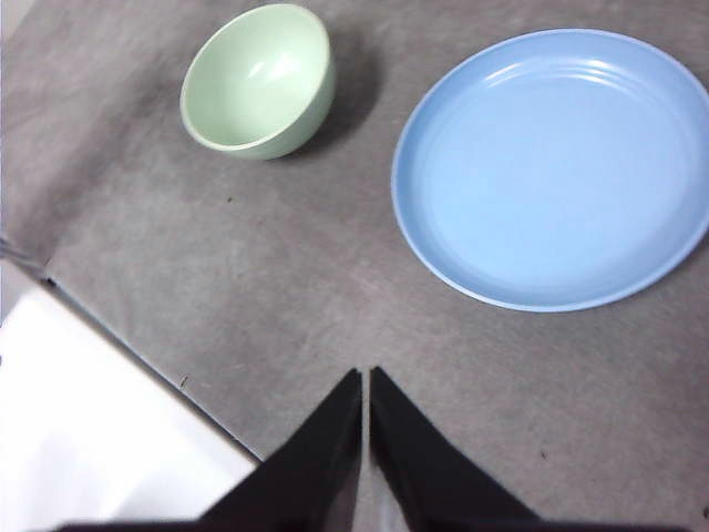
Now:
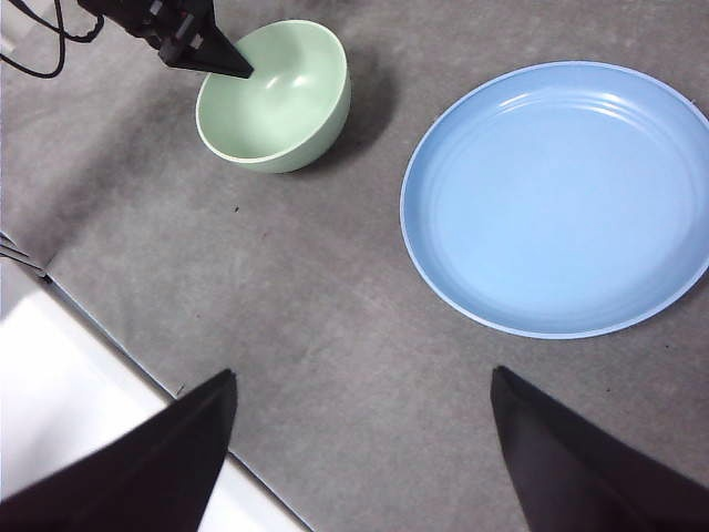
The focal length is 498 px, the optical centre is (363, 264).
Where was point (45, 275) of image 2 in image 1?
[48, 277]
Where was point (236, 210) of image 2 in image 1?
[229, 200]
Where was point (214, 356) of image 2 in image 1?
[215, 346]
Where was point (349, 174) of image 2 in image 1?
[341, 157]
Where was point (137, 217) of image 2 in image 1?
[132, 212]
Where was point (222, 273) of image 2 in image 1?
[218, 263]
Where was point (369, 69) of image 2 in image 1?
[353, 50]
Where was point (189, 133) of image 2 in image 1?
[178, 126]
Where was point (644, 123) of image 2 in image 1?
[636, 89]
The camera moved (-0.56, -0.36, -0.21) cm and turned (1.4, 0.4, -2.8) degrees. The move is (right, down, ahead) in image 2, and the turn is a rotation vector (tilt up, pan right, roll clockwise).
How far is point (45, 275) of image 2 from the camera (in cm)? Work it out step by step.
Same point in image 1: (48, 277)
Lens distortion: small
Without the rotation = (48, 277) rotated by (-1.4, -0.4, 2.8) degrees = (42, 274)
Shift in x = 42 − 45 = -3 px, too small to triangulate
Depth ≈ 50.3 cm
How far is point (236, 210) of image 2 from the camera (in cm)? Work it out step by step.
Same point in image 1: (229, 200)
Lens distortion: small
Without the rotation = (229, 200) rotated by (-1.4, -0.4, 2.8) degrees = (229, 206)
Shift in x = 229 − 236 = -7 px, too small to triangulate
Depth ≈ 44.6 cm
